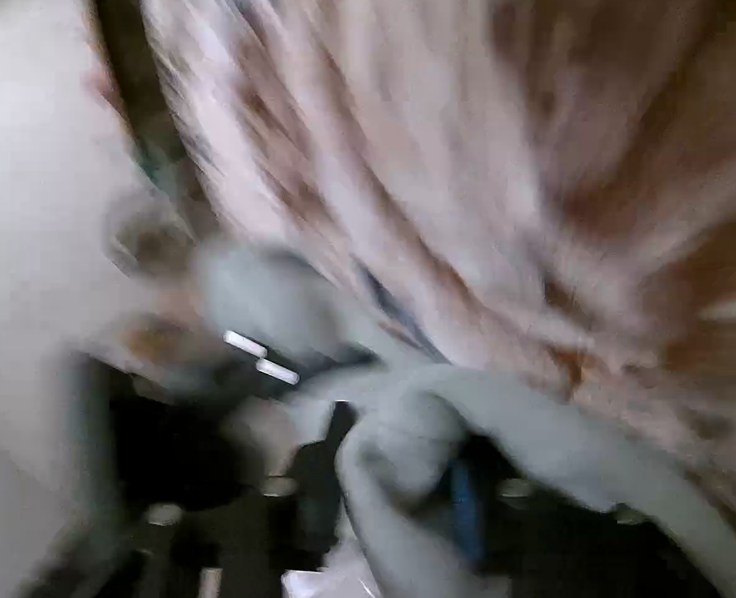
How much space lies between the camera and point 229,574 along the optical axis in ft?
0.184

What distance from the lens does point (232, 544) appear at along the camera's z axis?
64 mm

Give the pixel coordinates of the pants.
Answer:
(554, 440)

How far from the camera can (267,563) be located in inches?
2.30

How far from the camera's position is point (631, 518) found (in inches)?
2.34
